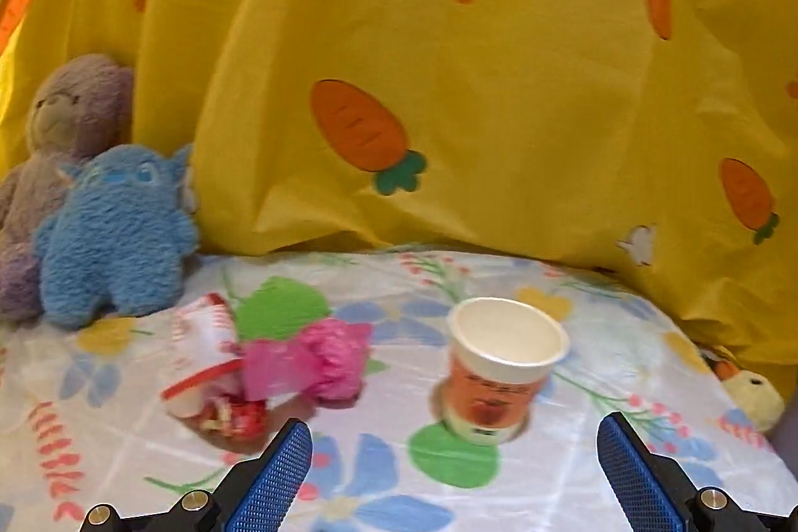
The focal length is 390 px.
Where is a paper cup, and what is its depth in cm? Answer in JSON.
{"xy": [507, 345], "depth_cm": 22.1}
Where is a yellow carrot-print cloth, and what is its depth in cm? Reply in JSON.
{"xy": [721, 111], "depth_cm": 38.6}
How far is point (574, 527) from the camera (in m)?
0.199
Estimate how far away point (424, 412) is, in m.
0.265
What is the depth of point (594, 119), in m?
0.326
